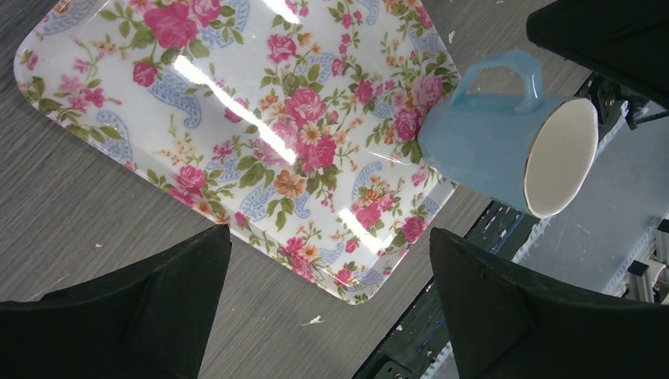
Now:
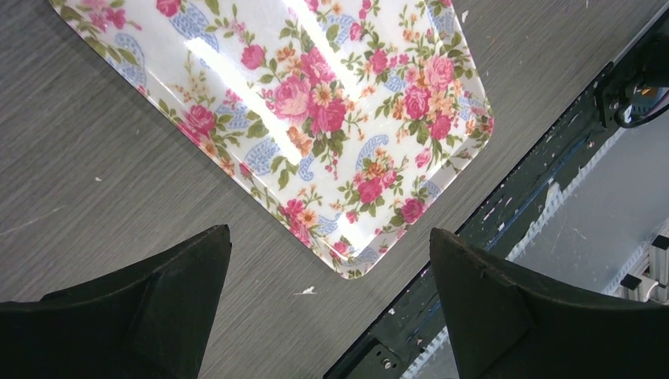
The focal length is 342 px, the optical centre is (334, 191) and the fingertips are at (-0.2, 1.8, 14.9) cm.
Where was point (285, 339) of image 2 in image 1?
[296, 368]
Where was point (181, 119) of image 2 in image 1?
[171, 185]
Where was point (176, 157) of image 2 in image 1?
[173, 214]
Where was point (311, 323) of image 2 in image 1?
[320, 349]
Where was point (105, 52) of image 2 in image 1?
[88, 136]
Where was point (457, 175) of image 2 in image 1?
[455, 189]
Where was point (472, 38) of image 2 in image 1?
[461, 56]
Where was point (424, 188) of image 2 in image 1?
[422, 205]
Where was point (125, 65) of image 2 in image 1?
[110, 144]
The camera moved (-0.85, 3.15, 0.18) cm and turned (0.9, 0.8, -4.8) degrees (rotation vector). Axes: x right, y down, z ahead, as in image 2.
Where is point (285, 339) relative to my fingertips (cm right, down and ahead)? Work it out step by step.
Match in image 1: (296, 368)
Lens distortion: small
Corrected for the turn = (296, 368) rotated by (-0.9, -0.8, 4.8) degrees = (276, 371)
Shift in y = 371 - 339 = 32 px
Pixels from centre = 371 - 191 = 180 px
Depth = (focal length * move down - pixels from centre * move ahead) / shift = (342 * 3.15 - 180 * 0.18) / 32 = (1077.3 - 32.4) / 32 = 1044.9 / 32 = 32.7 cm
Right of the camera = (x - centre x) * depth / focal length = (285 - 334) * 32.7 / 342 = -4.7 cm
Down from the camera = (y - centre y) * depth / focal length = (339 - 191) * 32.7 / 342 = 14.2 cm
Offset = (right, down, depth) - fingertips = (-4.7, 14.2, 32.7) - (-0.2, 1.8, 14.9) = (-4.5, 12.4, 17.8) cm
Between the fingers? no
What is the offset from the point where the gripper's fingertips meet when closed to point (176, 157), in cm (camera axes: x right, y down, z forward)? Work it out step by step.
Match in image 1: (173, 214)
Lens distortion: small
Corrected for the turn = (173, 214) rotated by (-0.9, -0.8, 4.8) degrees = (165, 206)
Shift in y = 206 - 157 = 49 px
Pixels from centre = 206 - 191 = 15 px
Depth = (focal length * move down - pixels from centre * move ahead) / shift = (342 * 3.15 - 15 * 0.18) / 49 = (1077.3 - 2.7) / 49 = 1074.6 / 49 = 21.9 cm
Right of the camera = (x - centre x) * depth / focal length = (176 - 334) * 21.9 / 342 = -10.1 cm
Down from the camera = (y - centre y) * depth / focal length = (157 - 191) * 21.9 / 342 = -2.2 cm
Offset = (right, down, depth) - fingertips = (-10.1, -2.2, 21.9) - (-0.2, 1.8, 14.9) = (-9.9, -4.0, 7.0) cm
Between the fingers? no
